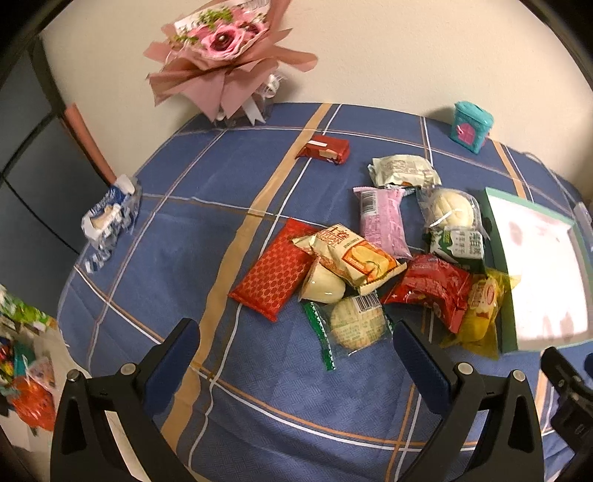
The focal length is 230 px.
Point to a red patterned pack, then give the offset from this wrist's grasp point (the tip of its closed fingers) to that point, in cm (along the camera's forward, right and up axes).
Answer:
[272,269], offset (11.2, -2.4, 1.9)

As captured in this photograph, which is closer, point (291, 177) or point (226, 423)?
point (226, 423)

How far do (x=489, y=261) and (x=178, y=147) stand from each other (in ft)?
2.147

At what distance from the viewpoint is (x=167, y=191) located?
372 mm

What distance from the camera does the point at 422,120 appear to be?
38.9 cm

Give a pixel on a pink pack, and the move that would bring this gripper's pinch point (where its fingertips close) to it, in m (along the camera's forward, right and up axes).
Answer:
(384, 223), offset (0.094, 0.093, 0.068)

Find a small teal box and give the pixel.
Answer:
(473, 126)

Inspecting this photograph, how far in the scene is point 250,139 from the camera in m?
0.413

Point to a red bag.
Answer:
[432,287]

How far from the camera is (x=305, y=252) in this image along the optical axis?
248 mm

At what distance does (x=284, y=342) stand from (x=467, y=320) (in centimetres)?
17.6

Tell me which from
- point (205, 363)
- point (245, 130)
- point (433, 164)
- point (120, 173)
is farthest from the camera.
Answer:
point (120, 173)

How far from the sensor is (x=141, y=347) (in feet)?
0.728

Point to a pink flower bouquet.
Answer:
(219, 48)

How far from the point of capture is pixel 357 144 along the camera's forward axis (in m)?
0.354

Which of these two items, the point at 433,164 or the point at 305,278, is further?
the point at 433,164

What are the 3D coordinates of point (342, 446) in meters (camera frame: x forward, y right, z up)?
(0.148, 0.042, -0.174)

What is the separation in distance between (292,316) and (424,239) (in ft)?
0.588

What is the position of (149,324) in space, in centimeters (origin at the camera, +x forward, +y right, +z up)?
(23.8, -18.7, -8.9)

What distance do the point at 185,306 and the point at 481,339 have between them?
1.053 feet

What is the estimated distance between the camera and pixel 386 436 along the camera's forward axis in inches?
5.73

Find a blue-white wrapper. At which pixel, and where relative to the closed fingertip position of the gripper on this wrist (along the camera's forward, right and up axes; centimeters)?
[111,215], offset (17.1, -32.5, 10.3)

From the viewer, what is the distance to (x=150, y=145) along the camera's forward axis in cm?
76.2
